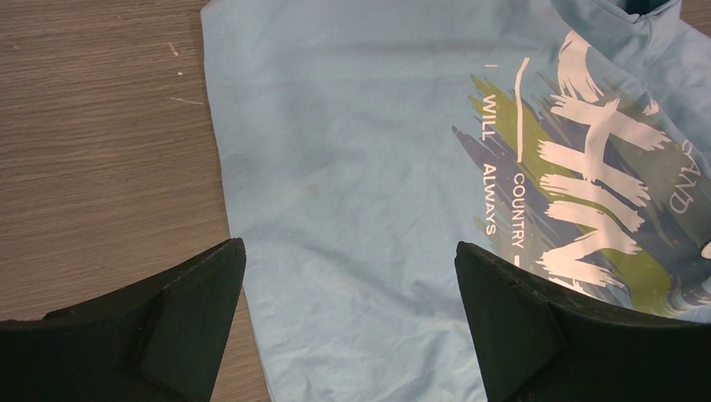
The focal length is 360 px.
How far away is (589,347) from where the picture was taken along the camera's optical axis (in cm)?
6.5

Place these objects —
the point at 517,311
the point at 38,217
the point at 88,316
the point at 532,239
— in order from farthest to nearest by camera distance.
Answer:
the point at 532,239
the point at 38,217
the point at 517,311
the point at 88,316

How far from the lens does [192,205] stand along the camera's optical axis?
0.286 metres

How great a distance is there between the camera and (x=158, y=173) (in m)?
0.277

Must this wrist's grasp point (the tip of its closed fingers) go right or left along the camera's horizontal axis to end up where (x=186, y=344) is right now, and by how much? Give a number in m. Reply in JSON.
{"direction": "left", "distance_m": 0.043}

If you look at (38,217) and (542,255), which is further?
(542,255)

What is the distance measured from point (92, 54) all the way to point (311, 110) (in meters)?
0.161

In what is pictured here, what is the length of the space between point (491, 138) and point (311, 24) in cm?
18.6

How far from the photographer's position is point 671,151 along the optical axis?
307mm

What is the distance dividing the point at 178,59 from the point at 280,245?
16.3 cm

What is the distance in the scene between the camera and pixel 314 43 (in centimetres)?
28.9

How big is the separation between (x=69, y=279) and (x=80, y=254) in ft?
0.070

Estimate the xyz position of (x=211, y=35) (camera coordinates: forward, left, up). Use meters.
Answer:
(0.271, 0.108, 0.125)

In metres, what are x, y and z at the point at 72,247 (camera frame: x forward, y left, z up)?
(0.272, 0.214, -0.034)

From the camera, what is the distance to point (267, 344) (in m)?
0.312

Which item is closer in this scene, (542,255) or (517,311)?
(517,311)

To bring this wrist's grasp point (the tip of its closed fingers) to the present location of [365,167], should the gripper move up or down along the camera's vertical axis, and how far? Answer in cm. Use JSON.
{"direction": "up", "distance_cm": 4.8}

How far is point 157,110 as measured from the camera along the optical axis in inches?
10.70

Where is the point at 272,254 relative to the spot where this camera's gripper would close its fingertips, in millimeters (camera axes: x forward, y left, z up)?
(153, 66, -25)

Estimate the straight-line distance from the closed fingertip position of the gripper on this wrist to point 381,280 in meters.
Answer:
0.187

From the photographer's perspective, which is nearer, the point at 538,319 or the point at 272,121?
the point at 538,319

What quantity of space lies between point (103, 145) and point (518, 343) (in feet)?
0.980

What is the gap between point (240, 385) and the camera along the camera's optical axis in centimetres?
31.5

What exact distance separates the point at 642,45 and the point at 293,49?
0.989 ft

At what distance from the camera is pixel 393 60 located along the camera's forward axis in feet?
0.998

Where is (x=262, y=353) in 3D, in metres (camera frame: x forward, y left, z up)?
(0.312, 0.081, -0.131)

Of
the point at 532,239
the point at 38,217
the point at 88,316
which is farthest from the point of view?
the point at 532,239
